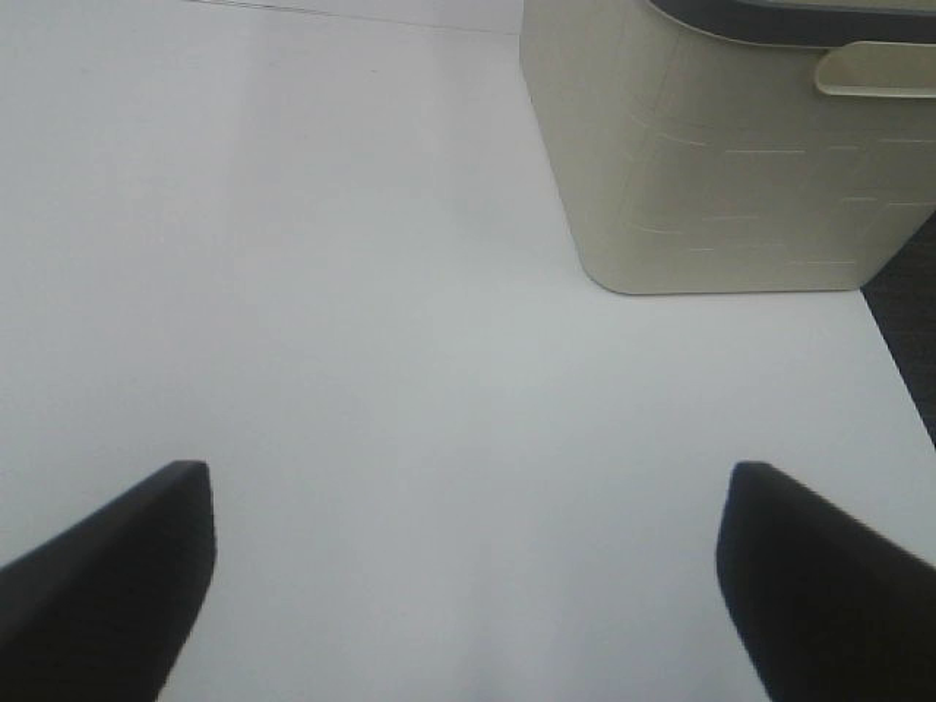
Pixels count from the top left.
Find the gripper displacement, left-right and up-down in the camera view, that aligns it with the beige bin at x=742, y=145. (Unit: centimeters)
14.6 right, then 2.4 up
